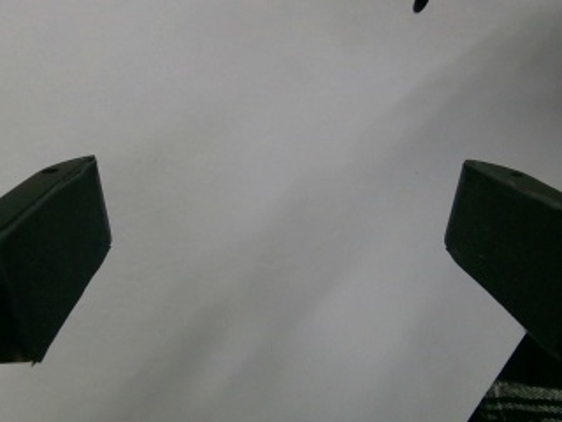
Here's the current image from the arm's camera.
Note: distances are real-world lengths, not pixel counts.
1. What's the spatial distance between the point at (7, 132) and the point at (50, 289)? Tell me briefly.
The distance is about 0.16 meters.
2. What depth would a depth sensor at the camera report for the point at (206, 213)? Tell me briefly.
Its depth is about 0.18 meters.
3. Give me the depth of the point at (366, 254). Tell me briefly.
About 0.18 meters.
